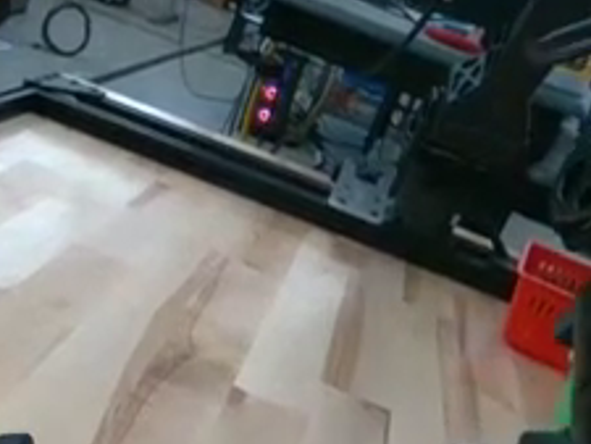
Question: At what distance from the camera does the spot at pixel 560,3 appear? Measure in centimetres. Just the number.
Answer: 61.1

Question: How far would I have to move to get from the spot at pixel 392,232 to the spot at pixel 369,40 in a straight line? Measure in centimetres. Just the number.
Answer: 41.4

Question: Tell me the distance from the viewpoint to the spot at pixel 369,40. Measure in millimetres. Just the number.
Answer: 1092

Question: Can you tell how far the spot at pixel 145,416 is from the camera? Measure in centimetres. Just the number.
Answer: 38.7

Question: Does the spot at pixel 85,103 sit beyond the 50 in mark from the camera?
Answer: No.

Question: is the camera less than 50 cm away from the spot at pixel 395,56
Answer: No.

